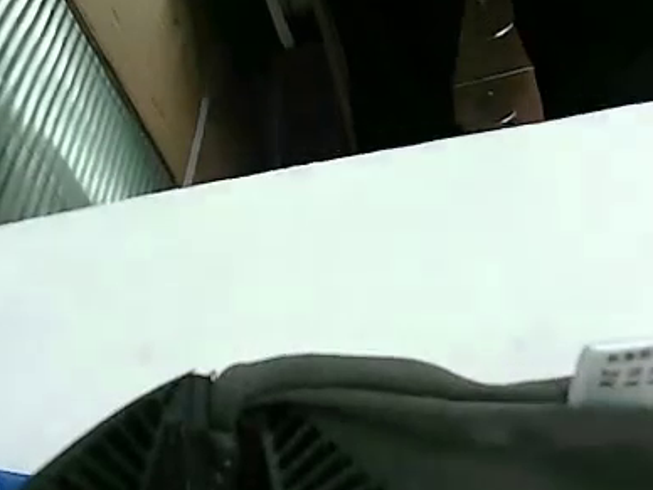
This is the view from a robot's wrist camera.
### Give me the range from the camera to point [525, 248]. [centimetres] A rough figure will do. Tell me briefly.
Its depth is about 50 centimeters.

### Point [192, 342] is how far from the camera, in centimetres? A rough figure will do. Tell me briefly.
Roughly 51 centimeters.

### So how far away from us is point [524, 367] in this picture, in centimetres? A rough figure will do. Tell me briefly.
I'd say 44 centimeters.

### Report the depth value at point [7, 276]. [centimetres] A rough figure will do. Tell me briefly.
Depth: 60 centimeters.

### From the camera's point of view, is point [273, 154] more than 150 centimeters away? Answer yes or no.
Yes

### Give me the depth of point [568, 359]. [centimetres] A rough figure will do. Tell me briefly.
Roughly 44 centimeters from the viewpoint.

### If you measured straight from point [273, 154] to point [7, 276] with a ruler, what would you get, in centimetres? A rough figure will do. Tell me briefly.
Roughly 136 centimeters.

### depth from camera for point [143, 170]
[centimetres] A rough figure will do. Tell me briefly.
139 centimeters, roughly.

